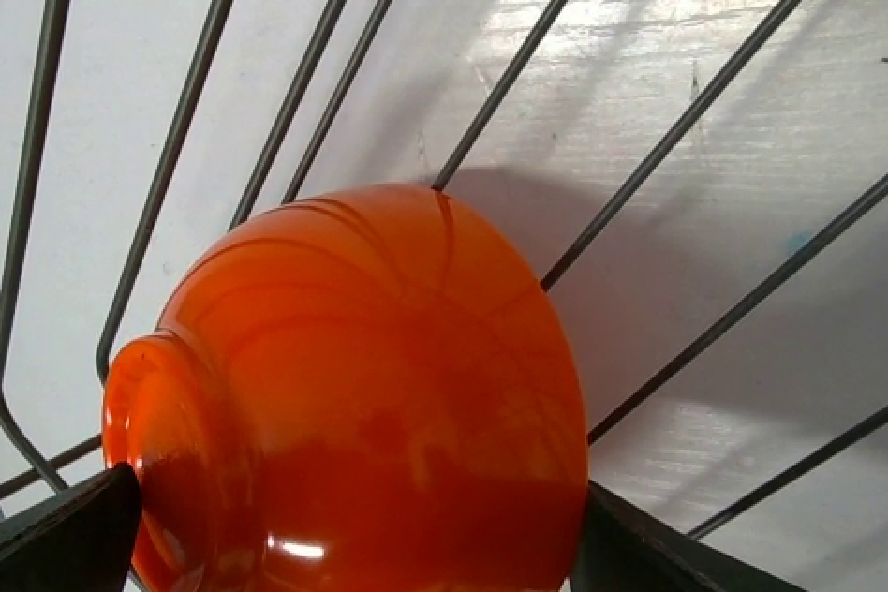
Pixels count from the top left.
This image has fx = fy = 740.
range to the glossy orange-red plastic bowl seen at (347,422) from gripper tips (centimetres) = 3.5
